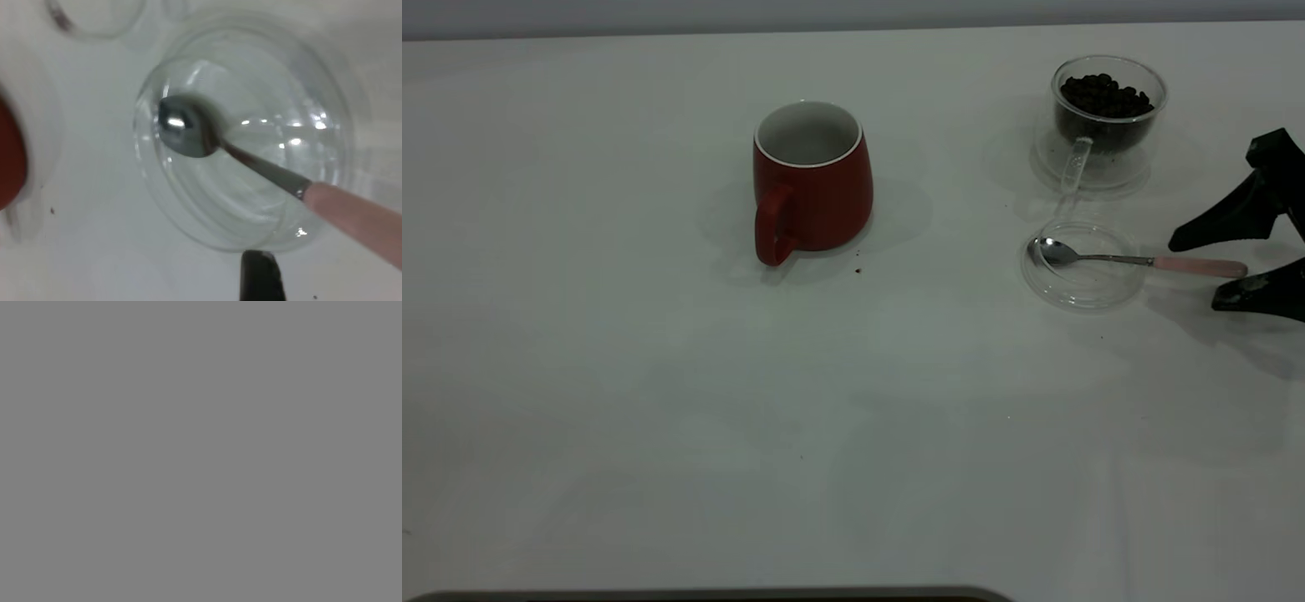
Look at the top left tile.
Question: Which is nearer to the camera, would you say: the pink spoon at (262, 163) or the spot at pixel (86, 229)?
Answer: pink spoon at (262, 163)

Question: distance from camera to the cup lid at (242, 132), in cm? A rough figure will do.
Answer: 19

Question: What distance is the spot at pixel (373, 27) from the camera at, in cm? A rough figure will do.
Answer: 15

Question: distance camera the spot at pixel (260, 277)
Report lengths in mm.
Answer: 110

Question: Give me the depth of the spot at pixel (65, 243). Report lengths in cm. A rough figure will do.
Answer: 31

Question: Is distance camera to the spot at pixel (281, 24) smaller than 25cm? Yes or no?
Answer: yes

